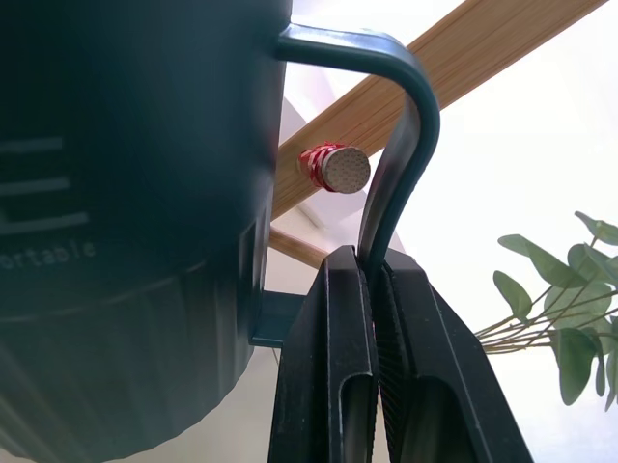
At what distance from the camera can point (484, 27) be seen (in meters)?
0.122

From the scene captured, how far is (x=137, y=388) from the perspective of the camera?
84 millimetres

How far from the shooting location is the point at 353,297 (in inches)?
2.76

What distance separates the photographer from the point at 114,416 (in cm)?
8.8

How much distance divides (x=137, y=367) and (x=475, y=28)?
0.138 meters

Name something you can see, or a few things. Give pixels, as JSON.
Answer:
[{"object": "red-tagged peg", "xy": [336, 169]}]

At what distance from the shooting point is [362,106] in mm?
154

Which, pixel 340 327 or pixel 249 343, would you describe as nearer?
pixel 340 327

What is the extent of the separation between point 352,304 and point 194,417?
0.229ft

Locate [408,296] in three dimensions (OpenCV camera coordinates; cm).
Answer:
(2.0, 1.2, 7.1)

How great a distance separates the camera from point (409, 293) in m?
0.071

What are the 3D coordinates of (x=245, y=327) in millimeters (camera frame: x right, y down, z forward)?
(-15, 25, 100)

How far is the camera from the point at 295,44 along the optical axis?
6.1 centimetres

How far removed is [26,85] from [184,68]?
0.021 m

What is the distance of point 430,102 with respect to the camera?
0.061 metres

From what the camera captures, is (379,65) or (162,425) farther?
(162,425)

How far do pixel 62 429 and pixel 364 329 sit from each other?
0.075m

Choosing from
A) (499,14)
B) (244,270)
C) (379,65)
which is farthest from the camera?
(499,14)
